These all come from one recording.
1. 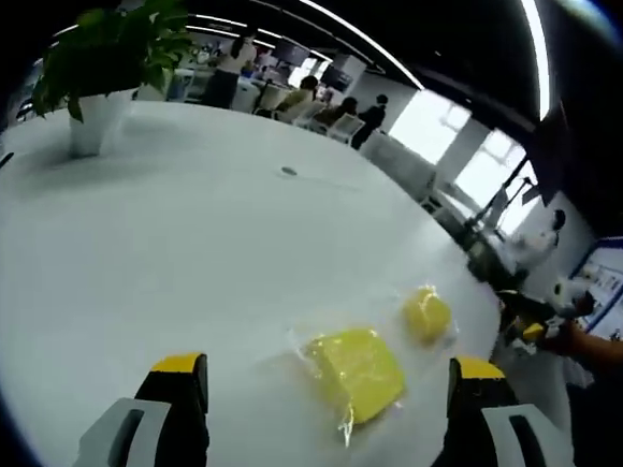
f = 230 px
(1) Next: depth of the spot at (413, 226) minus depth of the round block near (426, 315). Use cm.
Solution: 37.3 cm
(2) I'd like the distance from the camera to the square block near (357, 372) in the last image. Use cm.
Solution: 16.7 cm
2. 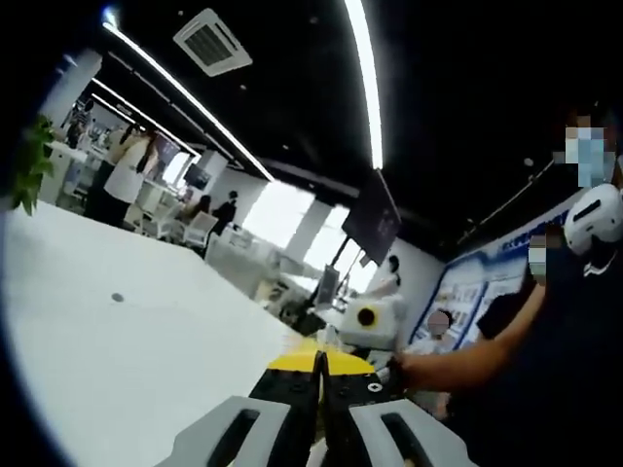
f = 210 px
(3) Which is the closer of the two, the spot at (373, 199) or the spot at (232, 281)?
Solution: the spot at (373, 199)
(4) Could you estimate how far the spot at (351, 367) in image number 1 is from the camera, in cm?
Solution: 16.9 cm
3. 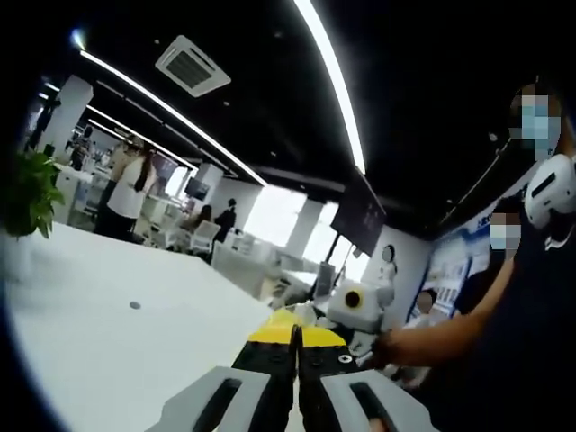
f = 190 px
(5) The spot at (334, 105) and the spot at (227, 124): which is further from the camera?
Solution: the spot at (227, 124)
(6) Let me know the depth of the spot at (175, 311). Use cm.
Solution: 49.2 cm
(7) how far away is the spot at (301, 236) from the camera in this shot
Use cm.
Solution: 491.6 cm
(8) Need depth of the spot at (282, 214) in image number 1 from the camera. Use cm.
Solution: 37.2 cm
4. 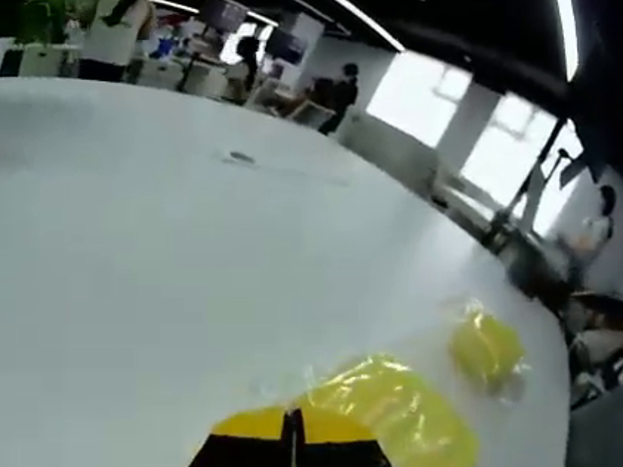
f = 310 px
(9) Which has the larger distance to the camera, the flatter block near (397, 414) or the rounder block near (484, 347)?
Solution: the rounder block
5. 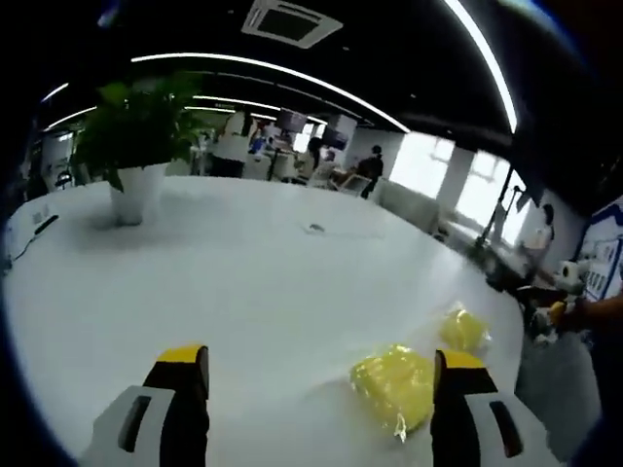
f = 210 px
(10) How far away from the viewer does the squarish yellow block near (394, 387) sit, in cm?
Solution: 14.9 cm
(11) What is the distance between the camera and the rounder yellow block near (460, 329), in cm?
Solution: 25.7 cm
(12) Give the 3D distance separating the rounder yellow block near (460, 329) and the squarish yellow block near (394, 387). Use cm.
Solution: 18.9 cm
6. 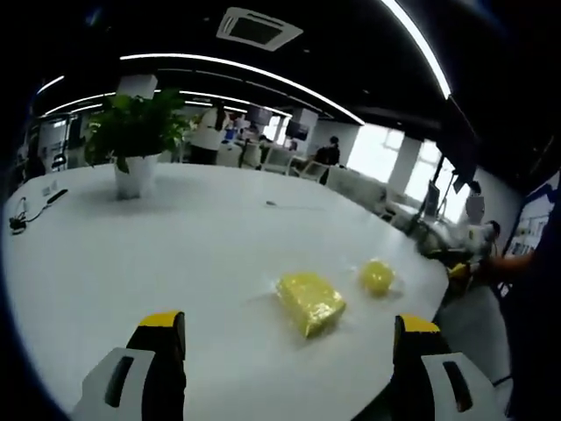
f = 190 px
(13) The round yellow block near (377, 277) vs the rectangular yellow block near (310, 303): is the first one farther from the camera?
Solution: yes
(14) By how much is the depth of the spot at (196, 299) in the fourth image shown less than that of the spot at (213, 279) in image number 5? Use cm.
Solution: 7.2 cm
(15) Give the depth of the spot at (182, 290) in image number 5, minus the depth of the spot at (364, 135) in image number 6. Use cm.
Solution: -447.4 cm
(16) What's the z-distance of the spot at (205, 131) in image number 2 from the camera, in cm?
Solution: 404.5 cm
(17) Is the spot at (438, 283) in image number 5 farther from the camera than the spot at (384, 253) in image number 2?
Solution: no
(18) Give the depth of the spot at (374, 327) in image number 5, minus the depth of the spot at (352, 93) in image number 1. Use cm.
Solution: -527.5 cm
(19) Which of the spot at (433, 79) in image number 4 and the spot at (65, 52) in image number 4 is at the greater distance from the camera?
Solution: the spot at (433, 79) in image number 4
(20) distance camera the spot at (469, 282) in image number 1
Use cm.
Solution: 56.1 cm
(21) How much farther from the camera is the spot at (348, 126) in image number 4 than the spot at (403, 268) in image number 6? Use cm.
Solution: 75.9 cm
